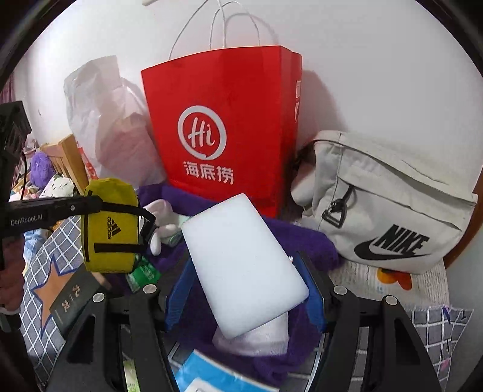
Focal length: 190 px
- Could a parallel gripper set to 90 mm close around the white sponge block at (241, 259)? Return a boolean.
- true
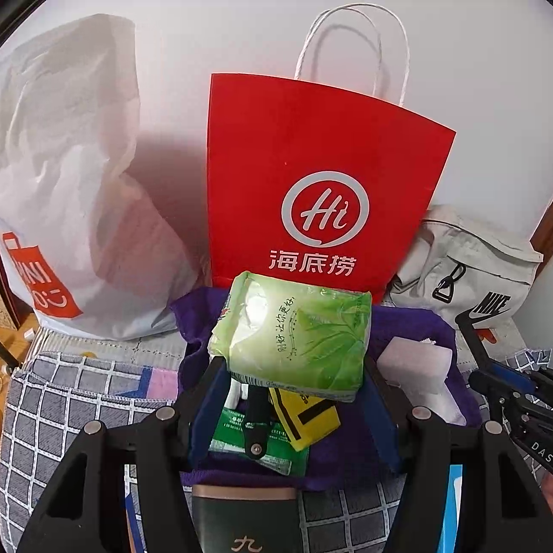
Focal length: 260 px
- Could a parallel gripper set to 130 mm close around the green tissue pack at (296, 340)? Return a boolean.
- true
